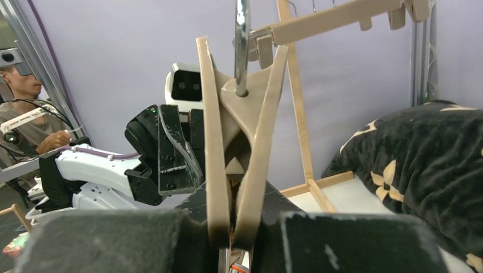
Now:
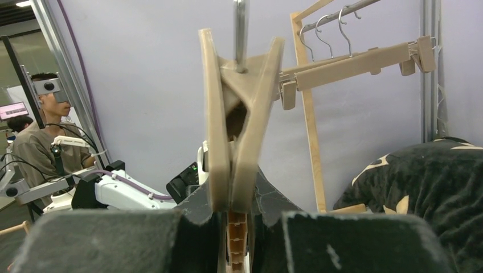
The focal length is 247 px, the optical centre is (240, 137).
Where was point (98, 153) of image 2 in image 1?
[73, 130]
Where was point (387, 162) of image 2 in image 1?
[375, 128]
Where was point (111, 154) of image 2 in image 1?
[88, 130]
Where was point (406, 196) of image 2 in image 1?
[394, 160]
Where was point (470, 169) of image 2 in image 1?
[458, 129]
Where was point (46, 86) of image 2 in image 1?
[4, 56]
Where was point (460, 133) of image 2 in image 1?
[449, 95]
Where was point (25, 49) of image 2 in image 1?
out of view
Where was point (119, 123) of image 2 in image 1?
[93, 96]
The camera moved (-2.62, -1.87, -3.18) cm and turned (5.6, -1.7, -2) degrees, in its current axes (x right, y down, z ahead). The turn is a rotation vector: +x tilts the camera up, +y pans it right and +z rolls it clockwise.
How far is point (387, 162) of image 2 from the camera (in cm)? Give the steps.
In image 1: (375, 128)
Lens distortion: small
With the camera's turn undone = (375, 128) rotated by (-5.6, 1.7, 2) degrees = (385, 157)
Parallax in y = 157 - 162 = -5 px, too small to triangulate
Depth ≈ 67.5 cm
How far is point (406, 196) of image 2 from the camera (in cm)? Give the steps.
In image 1: (394, 160)
Lens distortion: small
With the camera's turn undone = (394, 160) rotated by (-5.6, 1.7, 2) degrees = (405, 191)
Parallax in y = 191 - 196 = -5 px, too small to triangulate
Depth ≈ 58.3 cm
